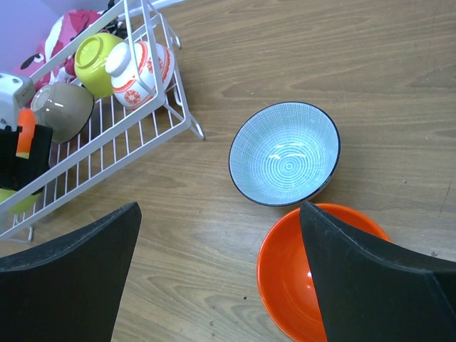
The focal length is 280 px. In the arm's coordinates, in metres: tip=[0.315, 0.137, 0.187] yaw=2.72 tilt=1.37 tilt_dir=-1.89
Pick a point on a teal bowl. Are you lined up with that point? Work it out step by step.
Teal bowl: at (286, 149)
Where the gripper would land if lowered straight down: (291, 253)
Offset right in the picture ≈ 0.004 m
Offset up in the picture ≈ 0.117 m
Picture right, in the arm's axes = (cos(yaw), sin(yaw)) = (cos(2.72), sin(2.72)) = (-0.912, 0.409)
Picture up, in the arm's axes = (-sin(yaw), cos(yaw)) = (-0.409, -0.912)
Move = offset right × picture right + offset up × picture up = 0.004 × (-0.912, 0.409) + 0.117 × (-0.409, -0.912) = (-0.052, -0.105) m
Target = tip + move = (0.315, 0.137) + (-0.052, -0.105) = (0.263, 0.032) m
Length of the move = √((-0.052)² + (-0.105)²) = 0.117 m
Lined up (within 0.02 m)? 0.117 ≥ 0.02, so no
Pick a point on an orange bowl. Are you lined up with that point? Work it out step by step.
Orange bowl: at (283, 277)
Where the gripper would land if lowered straight down: (291, 253)
Offset right in the picture ≈ -0.009 m
Offset up in the picture ≈ -0.021 m
Picture right, in the arm's axes = (cos(yaw), sin(yaw)) = (cos(2.72), sin(2.72)) = (-0.912, 0.409)
Picture up, in the arm's axes = (-sin(yaw), cos(yaw)) = (-0.409, -0.912)
Move = offset right × picture right + offset up × picture up = -0.009 × (-0.912, 0.409) + (-0.021) × (-0.409, -0.912) = (0.017, 0.015) m
Target = tip + move = (0.315, 0.137) + (0.017, 0.015) = (0.332, 0.152) m
Length of the move = √(0.017² + 0.015²) = 0.023 m
Lined up (within 0.02 m)? 0.023 ≥ 0.02, so no
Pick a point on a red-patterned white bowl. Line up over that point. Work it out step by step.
Red-patterned white bowl: at (130, 94)
Where the gripper would land if lowered straight down: (291, 253)
Offset right in the picture ≈ -0.189 m
Offset up in the picture ≈ 0.228 m
Picture right, in the arm's axes = (cos(yaw), sin(yaw)) = (cos(2.72), sin(2.72)) = (-0.912, 0.409)
Picture up, in the arm's axes = (-sin(yaw), cos(yaw)) = (-0.409, -0.912)
Move = offset right × picture right + offset up × picture up = -0.189 × (-0.912, 0.409) + 0.228 × (-0.409, -0.912) = (0.079, -0.285) m
Target = tip + move = (0.315, 0.137) + (0.079, -0.285) = (0.394, -0.148) m
Length of the move = √(0.079² + (-0.285)²) = 0.296 m
Already lined up (within 0.02 m)? 0.296 ≥ 0.02, so no
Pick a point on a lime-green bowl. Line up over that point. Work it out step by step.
Lime-green bowl: at (92, 53)
Where the gripper would land if lowered straight down: (291, 253)
Offset right in the picture ≈ -0.267 m
Offset up in the picture ≈ 0.329 m
Picture right, in the arm's axes = (cos(yaw), sin(yaw)) = (cos(2.72), sin(2.72)) = (-0.912, 0.409)
Picture up, in the arm's axes = (-sin(yaw), cos(yaw)) = (-0.409, -0.912)
Move = offset right × picture right + offset up × picture up = -0.267 × (-0.912, 0.409) + 0.329 × (-0.409, -0.912) = (0.109, -0.409) m
Target = tip + move = (0.315, 0.137) + (0.109, -0.409) = (0.424, -0.272) m
Length of the move = √(0.109² + (-0.409)²) = 0.423 m
Already lined up (within 0.02 m)? 0.423 ≥ 0.02, so no
